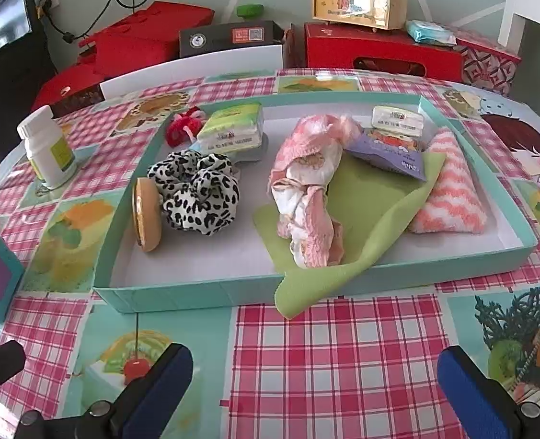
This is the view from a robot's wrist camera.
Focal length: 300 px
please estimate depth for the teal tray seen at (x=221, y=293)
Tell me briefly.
It's roughly 15.6 cm from the lens.
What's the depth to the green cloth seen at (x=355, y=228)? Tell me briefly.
Roughly 16.5 cm from the viewpoint.
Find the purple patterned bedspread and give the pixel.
I'd need a view that shows the purple patterned bedspread, and this one doesn't.
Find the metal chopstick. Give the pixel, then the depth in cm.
I don't see a metal chopstick.
